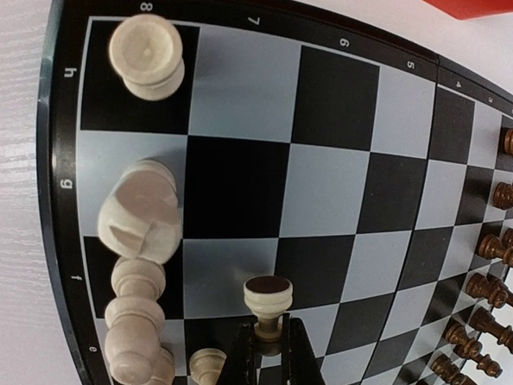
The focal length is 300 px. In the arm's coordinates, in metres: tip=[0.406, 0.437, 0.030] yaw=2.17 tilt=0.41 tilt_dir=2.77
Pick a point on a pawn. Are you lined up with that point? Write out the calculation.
Pawn: pixel (268, 293)
Spot straight below the gripper: (268, 334)
Error right in the image ≈ -0.001 m
Error up in the image ≈ 0.020 m
Image right, in the arm's axes = (cos(yaw), sin(yaw)) = (cos(2.17), sin(2.17)) = (-0.564, 0.826)
Image up, in the arm's axes = (-sin(yaw), cos(yaw)) = (-0.826, -0.564)
Move = error right × image right + error up × image up = -0.001 × (-0.564, 0.826) + 0.020 × (-0.826, -0.564) = (-0.016, -0.012) m
Target = tip + move = (0.406, 0.437) + (-0.016, -0.012) = (0.390, 0.425) m
Distance to move = √((-0.016)² + (-0.012)²) = 0.02000 m
Lined up (within 0.02 m)? 0.02000 ≥ 0.02, so no
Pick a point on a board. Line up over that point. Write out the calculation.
Board: pixel (334, 156)
Spot straight below the gripper: (268, 334)
Error right in the image ≈ 0.029 m
Error up in the image ≈ 0.058 m
Image right, in the arm's axes = (cos(yaw), sin(yaw)) = (cos(2.17), sin(2.17)) = (-0.564, 0.826)
Image up, in the arm's axes = (-sin(yaw), cos(yaw)) = (-0.826, -0.564)
Move = error right × image right + error up × image up = 0.029 × (-0.564, 0.826) + 0.058 × (-0.826, -0.564) = (-0.064, -0.009) m
Target = tip + move = (0.406, 0.437) + (-0.064, -0.009) = (0.342, 0.428) m
Distance to move = √((-0.064)² + (-0.009)²) = 0.065 m
Already lined up (within 0.02 m)? 0.065 ≥ 0.02, so no
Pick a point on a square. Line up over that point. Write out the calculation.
Square: pixel (325, 182)
Spot straight below the gripper: (268, 334)
Error right in the image ≈ 0.025 m
Error up in the image ≈ 0.049 m
Image right, in the arm's axes = (cos(yaw), sin(yaw)) = (cos(2.17), sin(2.17)) = (-0.564, 0.826)
Image up, in the arm's axes = (-sin(yaw), cos(yaw)) = (-0.826, -0.564)
Move = error right × image right + error up × image up = 0.025 × (-0.564, 0.826) + 0.049 × (-0.826, -0.564) = (-0.055, -0.007) m
Target = tip + move = (0.406, 0.437) + (-0.055, -0.007) = (0.351, 0.430) m
Distance to move = √((-0.055)² + (-0.007)²) = 0.055 m
Already lined up (within 0.02 m)? 0.055 ≥ 0.02, so no
